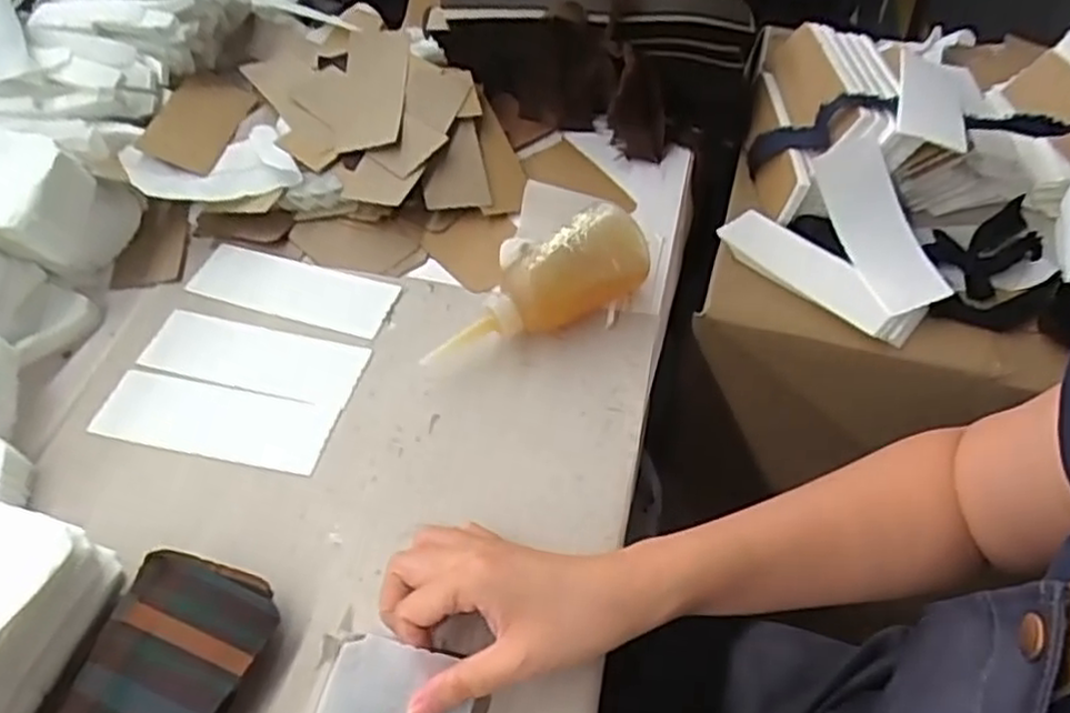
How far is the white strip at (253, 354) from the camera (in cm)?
53.1
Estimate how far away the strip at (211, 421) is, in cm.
50.3
